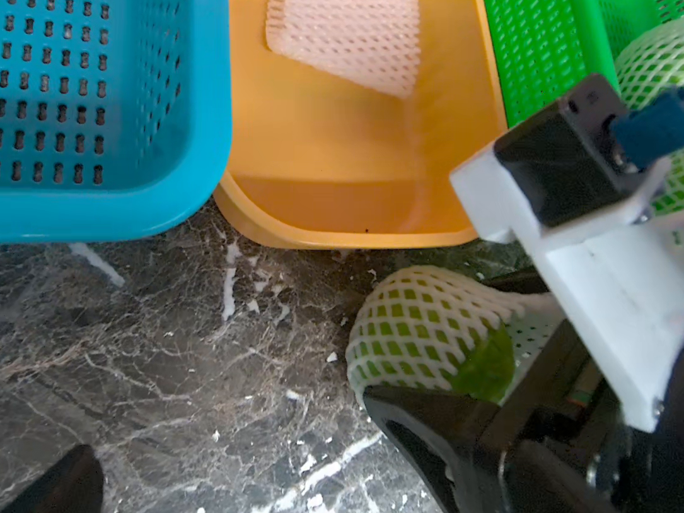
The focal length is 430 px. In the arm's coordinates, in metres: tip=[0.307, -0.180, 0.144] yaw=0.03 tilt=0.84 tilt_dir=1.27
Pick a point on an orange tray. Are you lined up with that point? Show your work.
Orange tray: pixel (362, 215)
Spot straight below the gripper: (214, 414)
Offset right in the image ≈ 0.083 m
Offset up in the image ≈ 0.104 m
Image right, in the arm's axes = (cos(yaw), sin(yaw)) = (cos(0.03), sin(0.03)) = (1.000, 0.030)
Image up, in the arm's axes = (-sin(yaw), cos(yaw)) = (-0.030, 1.000)
Move = offset right × image right + offset up × image up = 0.083 × (1.000, 0.030) + 0.104 × (-0.030, 1.000) = (0.080, 0.106) m
Goal = tip + move = (0.307, -0.180) + (0.080, 0.106) = (0.387, -0.074) m
Distance to move = √(0.080² + 0.106²) = 0.133 m
Lined up (within 0.02 m)? 0.133 ≥ 0.02, so no
